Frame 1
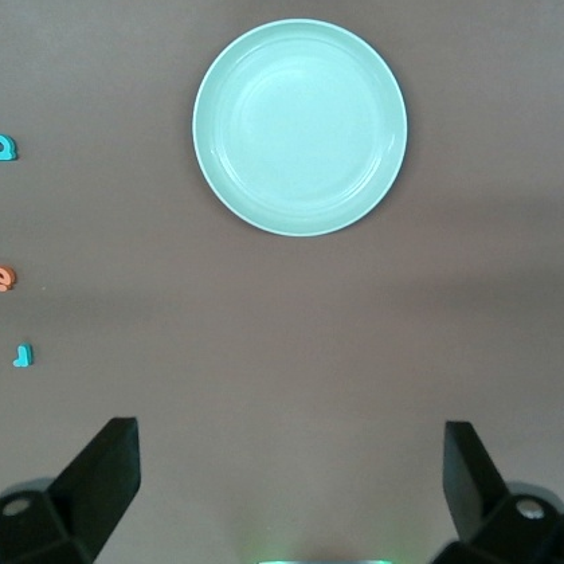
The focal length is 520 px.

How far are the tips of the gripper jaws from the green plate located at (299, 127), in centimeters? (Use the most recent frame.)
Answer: 37.9 cm
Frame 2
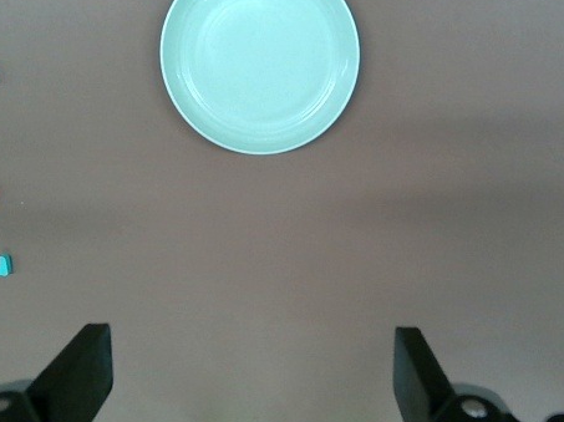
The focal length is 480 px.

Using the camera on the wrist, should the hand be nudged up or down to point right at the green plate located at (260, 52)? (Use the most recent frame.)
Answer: Up
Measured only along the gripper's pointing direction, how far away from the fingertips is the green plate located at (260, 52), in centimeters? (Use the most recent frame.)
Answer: 35.3 cm
